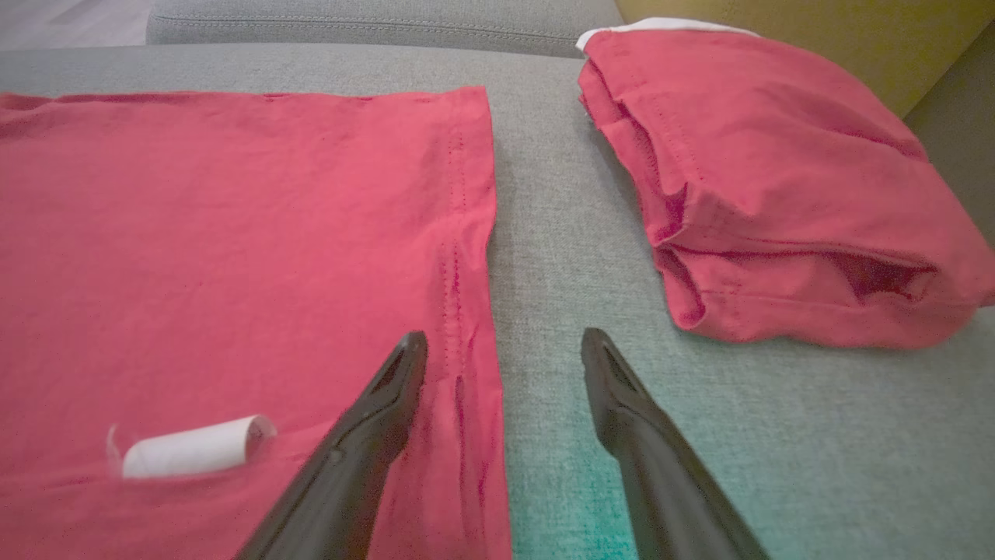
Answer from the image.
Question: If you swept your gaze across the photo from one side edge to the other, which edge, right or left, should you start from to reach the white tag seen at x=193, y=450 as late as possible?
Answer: right

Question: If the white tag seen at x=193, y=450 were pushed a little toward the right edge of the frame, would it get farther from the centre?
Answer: no

